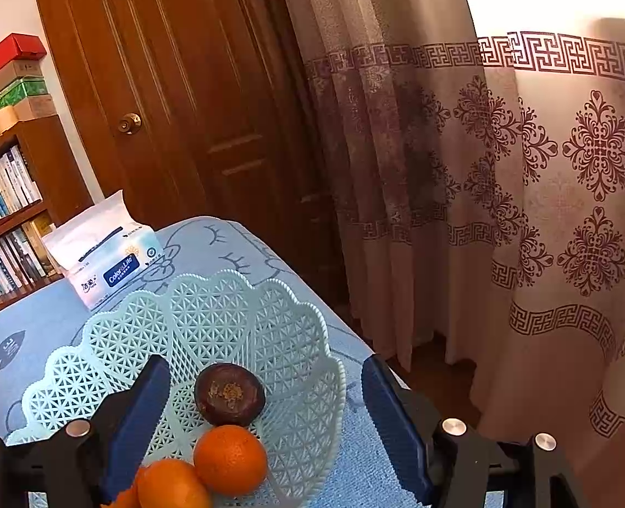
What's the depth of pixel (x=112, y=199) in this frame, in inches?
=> 14.8 in
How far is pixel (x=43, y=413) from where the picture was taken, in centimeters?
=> 15.7 cm
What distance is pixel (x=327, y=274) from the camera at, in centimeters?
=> 131.5 cm
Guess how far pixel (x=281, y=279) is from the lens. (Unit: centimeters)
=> 33.2 cm
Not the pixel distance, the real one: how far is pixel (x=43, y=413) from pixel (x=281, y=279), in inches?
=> 9.7 in
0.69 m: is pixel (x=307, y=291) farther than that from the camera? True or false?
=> False
